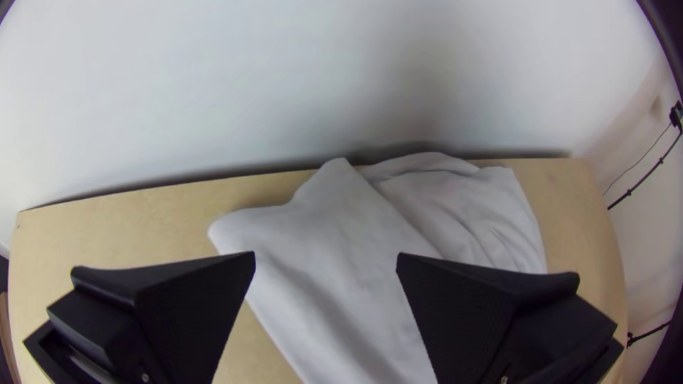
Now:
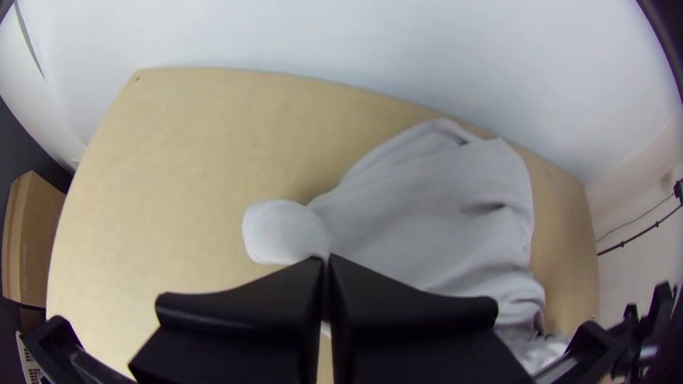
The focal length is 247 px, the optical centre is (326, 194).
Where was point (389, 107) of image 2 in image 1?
[254, 196]
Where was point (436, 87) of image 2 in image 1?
[338, 118]
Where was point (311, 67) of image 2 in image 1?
[133, 167]
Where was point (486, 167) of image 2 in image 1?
hidden
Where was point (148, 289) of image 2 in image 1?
out of view
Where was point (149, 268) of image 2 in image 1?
out of view
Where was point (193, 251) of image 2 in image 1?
out of view
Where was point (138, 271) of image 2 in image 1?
out of view
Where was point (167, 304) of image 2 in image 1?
on the gripper
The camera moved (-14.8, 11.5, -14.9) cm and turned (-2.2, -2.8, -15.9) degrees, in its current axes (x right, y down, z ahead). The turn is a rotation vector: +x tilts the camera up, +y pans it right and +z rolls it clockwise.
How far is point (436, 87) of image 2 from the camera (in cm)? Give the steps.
In image 1: (338, 118)
Lens distortion: too large to triangulate
Depth by eye ~ 36.2 cm
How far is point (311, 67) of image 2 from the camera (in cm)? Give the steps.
In image 1: (133, 167)
Lens distortion: too large to triangulate
Depth by eye ~ 35.0 cm
